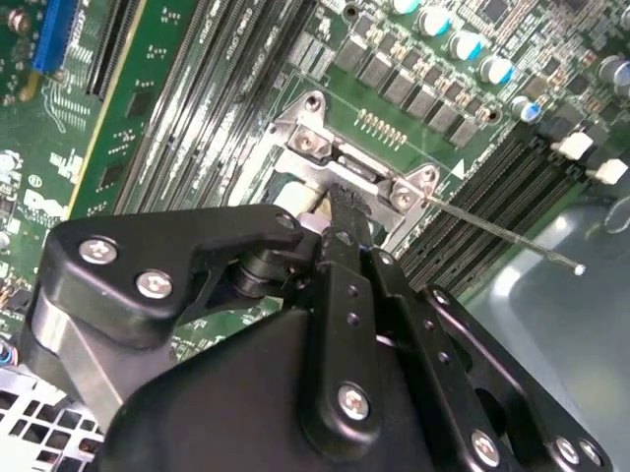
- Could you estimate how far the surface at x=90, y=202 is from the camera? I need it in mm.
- Close to 139 millimetres.
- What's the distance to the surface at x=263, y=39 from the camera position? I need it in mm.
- Somewhere near 132 millimetres.
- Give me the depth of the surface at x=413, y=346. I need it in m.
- It's roughly 0.086 metres from the lens.
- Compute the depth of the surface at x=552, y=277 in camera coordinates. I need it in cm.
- Roughly 16.7 centimetres from the viewpoint.
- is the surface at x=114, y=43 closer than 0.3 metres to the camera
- Yes
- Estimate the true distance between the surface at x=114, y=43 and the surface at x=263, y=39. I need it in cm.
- That's roughly 4.9 centimetres.
